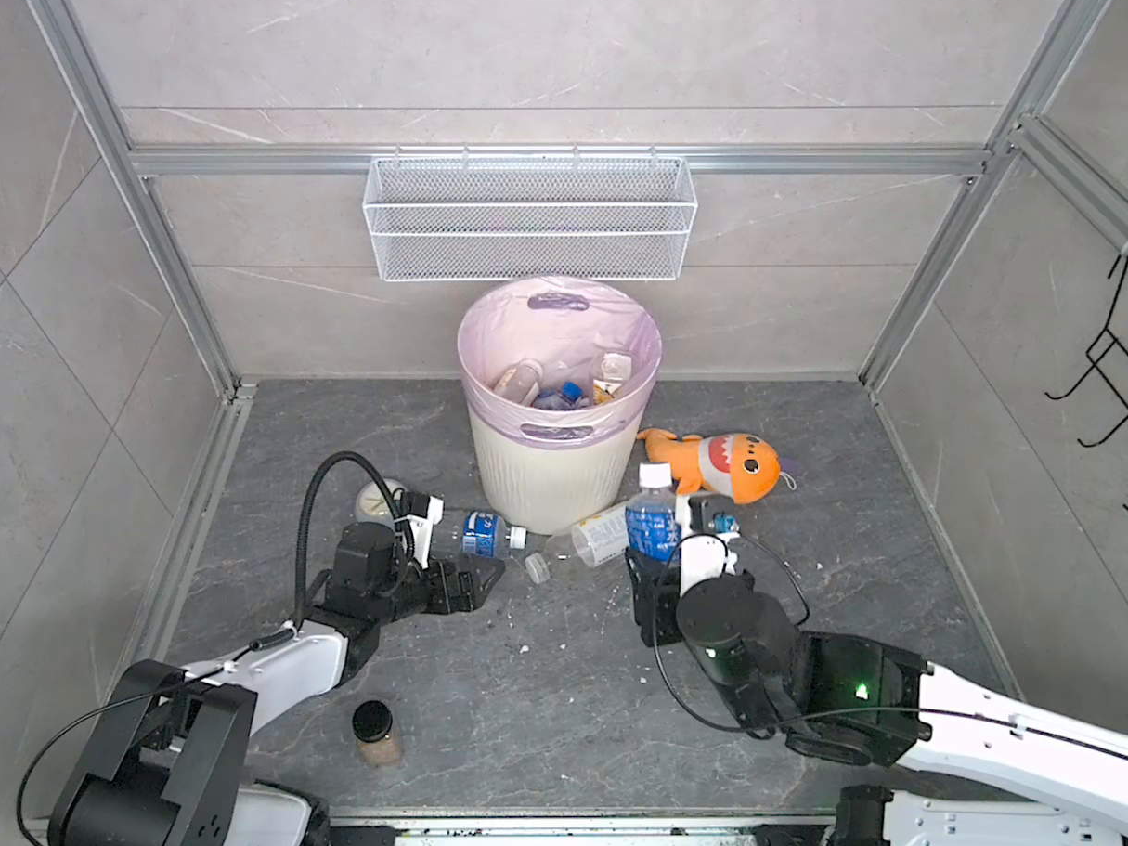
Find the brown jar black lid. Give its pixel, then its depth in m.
(371, 721), 0.766 m
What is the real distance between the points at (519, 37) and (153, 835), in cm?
86.6
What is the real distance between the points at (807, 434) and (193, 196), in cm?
104.2
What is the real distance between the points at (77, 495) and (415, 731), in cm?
52.5
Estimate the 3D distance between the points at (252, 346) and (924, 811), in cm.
115.1
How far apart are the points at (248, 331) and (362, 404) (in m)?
0.231
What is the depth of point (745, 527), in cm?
103.0
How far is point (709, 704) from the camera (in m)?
0.868
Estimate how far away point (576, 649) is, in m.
0.911
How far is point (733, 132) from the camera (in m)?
0.918
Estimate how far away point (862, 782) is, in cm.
67.9
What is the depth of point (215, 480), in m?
1.121
